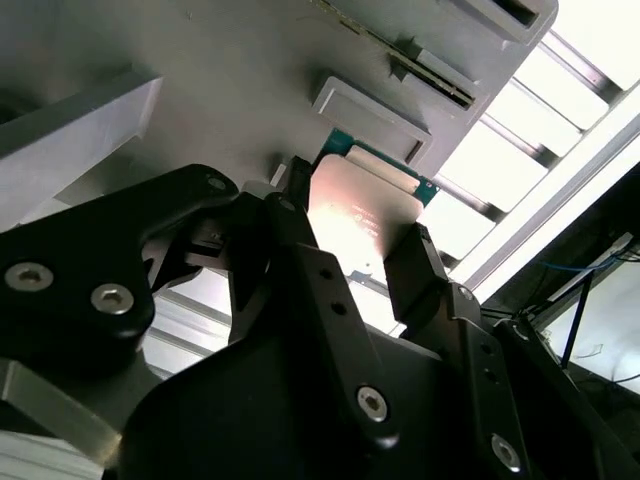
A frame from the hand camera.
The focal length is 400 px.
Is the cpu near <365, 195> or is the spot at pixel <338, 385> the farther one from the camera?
The cpu near <365, 195>.
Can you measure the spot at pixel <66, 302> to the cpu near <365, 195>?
Around 0.104m.
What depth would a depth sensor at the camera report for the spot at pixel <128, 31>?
Around 0.174m.
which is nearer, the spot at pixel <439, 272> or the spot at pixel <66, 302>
The spot at pixel <66, 302>.
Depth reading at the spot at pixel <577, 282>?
Around 1.015m.
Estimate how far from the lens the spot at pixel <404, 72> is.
Around 0.163m.
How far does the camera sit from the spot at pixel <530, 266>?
Around 1.296m.
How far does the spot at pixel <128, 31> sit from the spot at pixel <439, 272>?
Around 0.168m.
